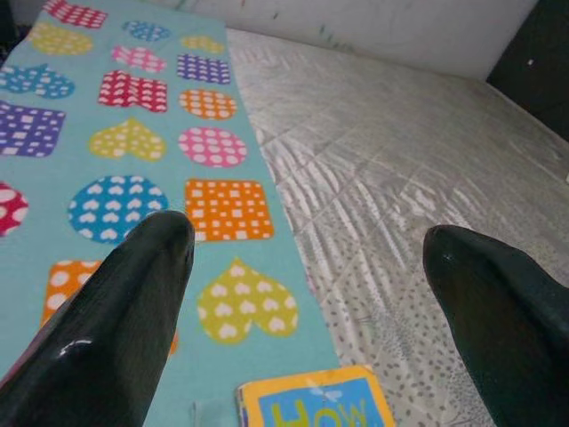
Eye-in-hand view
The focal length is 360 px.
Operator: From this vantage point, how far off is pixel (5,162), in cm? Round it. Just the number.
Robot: 50
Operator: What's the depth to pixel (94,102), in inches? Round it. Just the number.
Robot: 26
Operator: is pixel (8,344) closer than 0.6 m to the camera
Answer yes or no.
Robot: yes
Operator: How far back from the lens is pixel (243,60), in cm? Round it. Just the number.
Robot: 99
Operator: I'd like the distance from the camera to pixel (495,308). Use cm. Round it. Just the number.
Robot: 7
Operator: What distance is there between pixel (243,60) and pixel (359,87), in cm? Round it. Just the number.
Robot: 36
